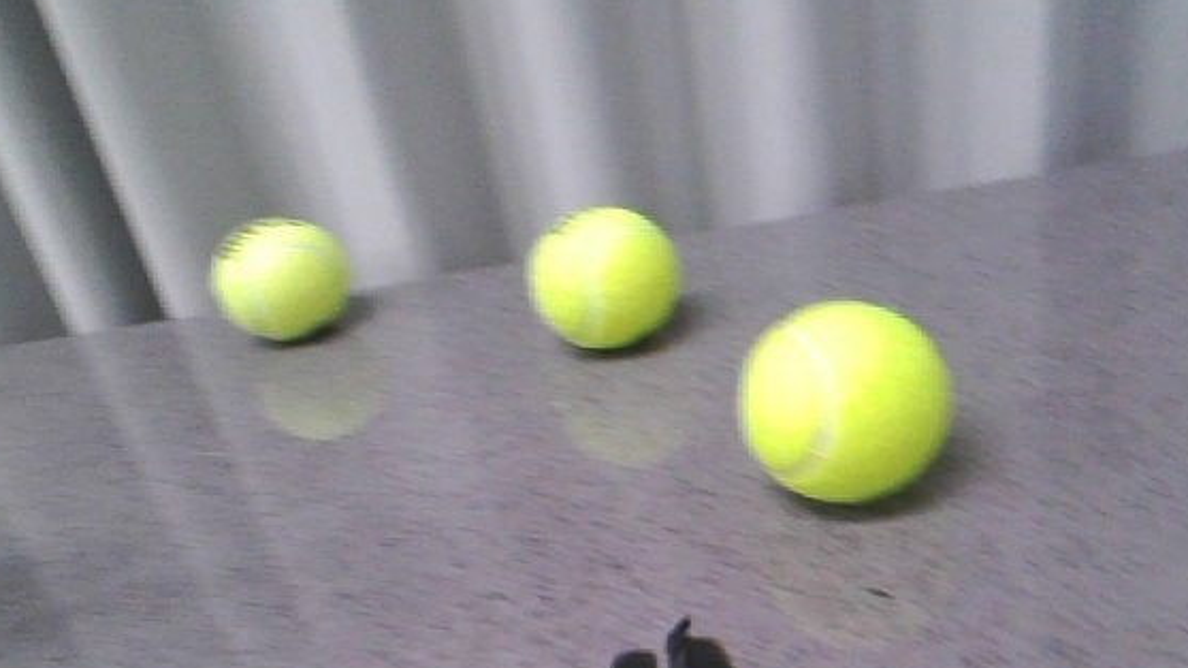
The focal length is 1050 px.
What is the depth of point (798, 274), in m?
0.54
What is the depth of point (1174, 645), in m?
0.27
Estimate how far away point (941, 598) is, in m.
0.30
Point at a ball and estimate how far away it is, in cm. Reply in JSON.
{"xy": [843, 391], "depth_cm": 32.0}
